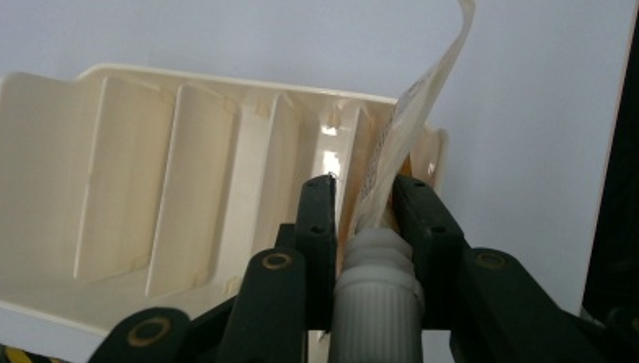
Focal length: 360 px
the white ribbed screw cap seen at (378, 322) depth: 6.8 cm
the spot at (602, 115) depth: 21.4 cm
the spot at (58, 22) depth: 29.2 cm
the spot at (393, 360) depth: 6.3 cm
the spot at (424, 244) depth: 7.8 cm
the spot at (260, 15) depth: 25.8 cm
